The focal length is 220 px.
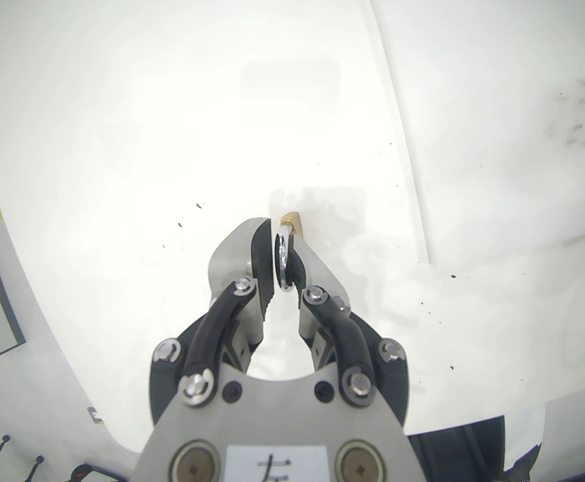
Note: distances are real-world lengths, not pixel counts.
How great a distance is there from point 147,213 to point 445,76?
0.24m

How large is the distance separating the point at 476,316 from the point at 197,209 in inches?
9.29

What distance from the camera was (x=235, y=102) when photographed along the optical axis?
6.04 inches

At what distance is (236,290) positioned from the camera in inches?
2.99

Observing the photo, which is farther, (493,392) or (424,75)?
(493,392)

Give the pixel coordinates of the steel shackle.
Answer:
(283,262)

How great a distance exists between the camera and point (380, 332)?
176 mm

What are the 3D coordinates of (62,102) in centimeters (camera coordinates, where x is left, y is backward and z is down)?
(19.1, -17.1, -12.0)

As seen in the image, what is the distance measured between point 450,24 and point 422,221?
12.9 centimetres

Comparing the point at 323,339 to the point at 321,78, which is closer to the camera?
the point at 323,339

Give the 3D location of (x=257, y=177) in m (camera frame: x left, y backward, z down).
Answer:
(0.019, -0.163, -0.047)

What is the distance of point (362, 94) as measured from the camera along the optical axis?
0.14m

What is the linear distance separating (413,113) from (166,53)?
181 millimetres

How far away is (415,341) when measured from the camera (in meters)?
0.17

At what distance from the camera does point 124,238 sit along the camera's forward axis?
0.19 m

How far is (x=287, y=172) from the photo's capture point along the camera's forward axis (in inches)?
6.26

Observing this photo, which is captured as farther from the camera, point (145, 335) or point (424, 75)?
point (145, 335)

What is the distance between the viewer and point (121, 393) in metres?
0.24
